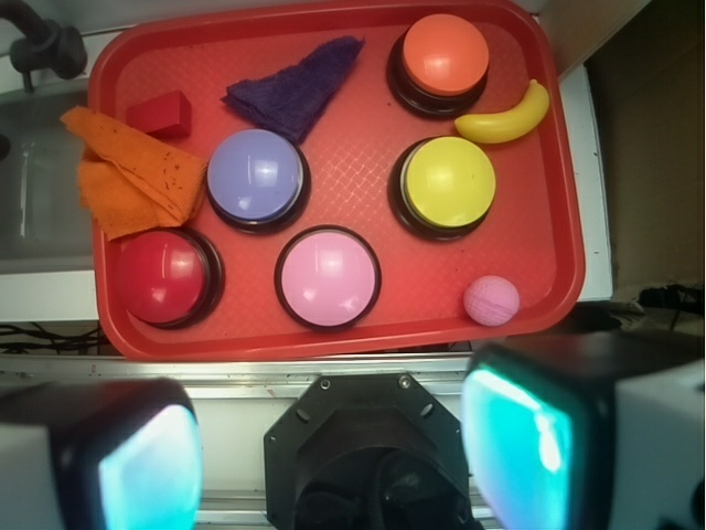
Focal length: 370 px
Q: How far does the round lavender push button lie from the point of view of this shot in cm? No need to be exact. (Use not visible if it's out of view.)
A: About 28 cm.
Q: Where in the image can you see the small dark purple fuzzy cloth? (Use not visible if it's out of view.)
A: column 295, row 91
